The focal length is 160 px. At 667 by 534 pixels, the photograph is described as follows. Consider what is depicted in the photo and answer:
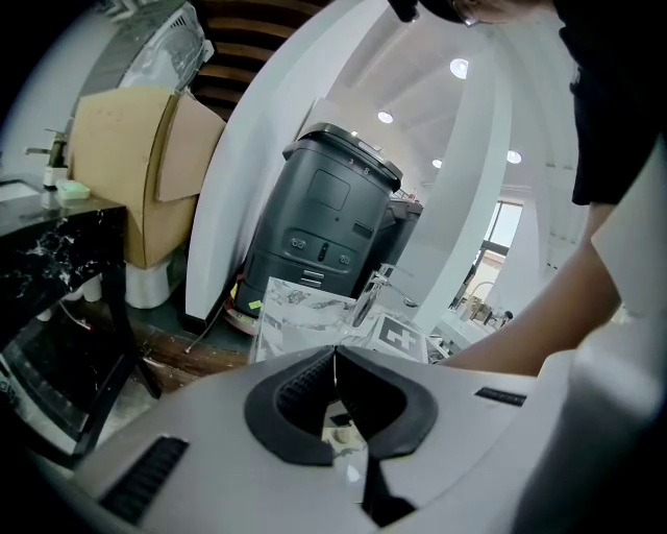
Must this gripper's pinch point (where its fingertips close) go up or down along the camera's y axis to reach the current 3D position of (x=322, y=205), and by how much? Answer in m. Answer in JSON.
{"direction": "up", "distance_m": 0.307}

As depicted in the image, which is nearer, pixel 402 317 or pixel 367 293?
pixel 367 293

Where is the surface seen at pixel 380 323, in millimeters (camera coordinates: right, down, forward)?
(53, 62, 167)

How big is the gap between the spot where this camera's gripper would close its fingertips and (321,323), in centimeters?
23.8

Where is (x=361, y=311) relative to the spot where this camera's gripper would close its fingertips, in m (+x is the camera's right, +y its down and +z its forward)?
(0.059, 0.049, 0.258)

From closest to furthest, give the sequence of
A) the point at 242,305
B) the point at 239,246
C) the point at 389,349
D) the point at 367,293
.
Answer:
the point at 389,349 → the point at 367,293 → the point at 242,305 → the point at 239,246

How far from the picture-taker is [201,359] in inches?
18.95

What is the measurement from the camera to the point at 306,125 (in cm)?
125.8

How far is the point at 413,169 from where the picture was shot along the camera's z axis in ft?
13.584

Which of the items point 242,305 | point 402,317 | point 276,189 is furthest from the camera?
point 242,305

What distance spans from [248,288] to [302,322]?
48.4cm

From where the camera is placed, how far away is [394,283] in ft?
2.365

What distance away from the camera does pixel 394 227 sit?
0.998 metres

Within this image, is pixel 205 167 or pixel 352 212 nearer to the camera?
pixel 205 167

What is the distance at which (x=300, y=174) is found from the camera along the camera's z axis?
55.7 cm

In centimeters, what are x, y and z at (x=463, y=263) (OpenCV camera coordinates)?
(52.6, -2.2, 53.3)

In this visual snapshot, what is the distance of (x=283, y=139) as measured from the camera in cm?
87.0

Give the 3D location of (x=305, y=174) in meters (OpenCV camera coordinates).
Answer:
(-0.107, -0.367, 0.556)

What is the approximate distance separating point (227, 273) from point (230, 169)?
583 mm

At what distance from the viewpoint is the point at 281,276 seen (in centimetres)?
66.0

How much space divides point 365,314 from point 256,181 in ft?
2.779

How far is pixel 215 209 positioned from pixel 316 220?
37.5 cm

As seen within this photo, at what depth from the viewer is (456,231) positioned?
1.598ft

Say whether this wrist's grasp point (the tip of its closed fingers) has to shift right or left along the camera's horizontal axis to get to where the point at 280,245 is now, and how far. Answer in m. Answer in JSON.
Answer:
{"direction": "left", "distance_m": 0.223}

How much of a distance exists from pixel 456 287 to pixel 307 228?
2.244 feet

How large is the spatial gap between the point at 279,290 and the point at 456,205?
68.9 cm
